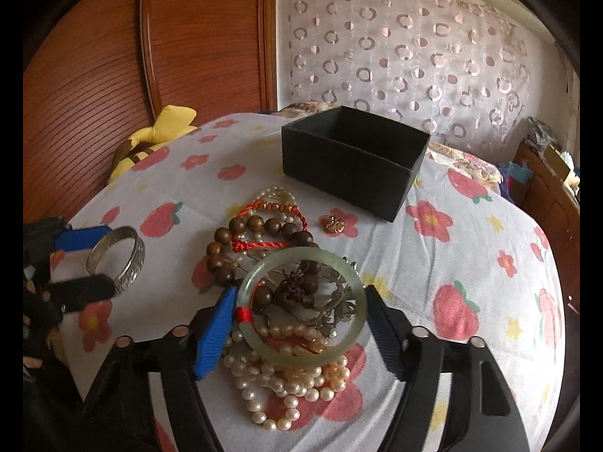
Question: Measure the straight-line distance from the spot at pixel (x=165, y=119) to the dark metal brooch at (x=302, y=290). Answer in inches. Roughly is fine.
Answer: Approximately 26 inches.

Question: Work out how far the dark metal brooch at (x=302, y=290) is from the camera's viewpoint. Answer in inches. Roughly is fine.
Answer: 5 inches.

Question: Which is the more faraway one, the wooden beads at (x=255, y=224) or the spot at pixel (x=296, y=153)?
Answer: Farther: the spot at pixel (x=296, y=153)

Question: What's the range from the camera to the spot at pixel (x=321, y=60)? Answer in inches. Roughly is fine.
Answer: 60 inches.

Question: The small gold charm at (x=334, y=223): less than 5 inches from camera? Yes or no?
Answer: no

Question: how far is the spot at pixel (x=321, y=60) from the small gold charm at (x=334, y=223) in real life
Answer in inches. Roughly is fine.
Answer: I get 83 inches.

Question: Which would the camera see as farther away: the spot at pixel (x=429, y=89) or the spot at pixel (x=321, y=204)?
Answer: The spot at pixel (x=429, y=89) is more distant.

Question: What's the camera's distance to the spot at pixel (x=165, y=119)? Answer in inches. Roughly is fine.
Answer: Somewhere near 19 inches.

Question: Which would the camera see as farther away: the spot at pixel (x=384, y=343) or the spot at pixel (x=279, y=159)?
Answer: The spot at pixel (x=279, y=159) lies farther out.

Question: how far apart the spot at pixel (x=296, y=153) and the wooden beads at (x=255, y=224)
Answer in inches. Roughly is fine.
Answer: I'd say 3 inches.

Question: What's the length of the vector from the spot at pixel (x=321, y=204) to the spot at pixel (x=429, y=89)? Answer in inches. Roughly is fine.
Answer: Looks like 76 inches.

